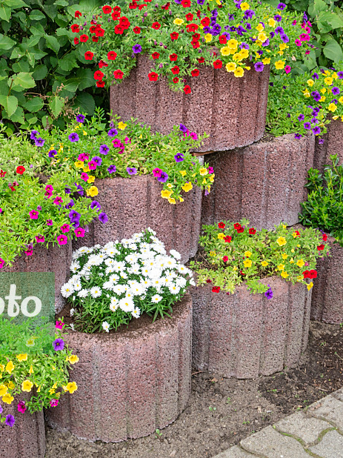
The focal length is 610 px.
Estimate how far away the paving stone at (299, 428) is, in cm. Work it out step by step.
Edge pixels: (274, 425), (332, 427)
Physical size ≈ 24.3 cm
Apparent size = √((332 - 274)² + (427 - 425)²) = 58 px
Depth = focal length × physical size / apparent size = 610 × 24.3 / 58 = 255.6 cm
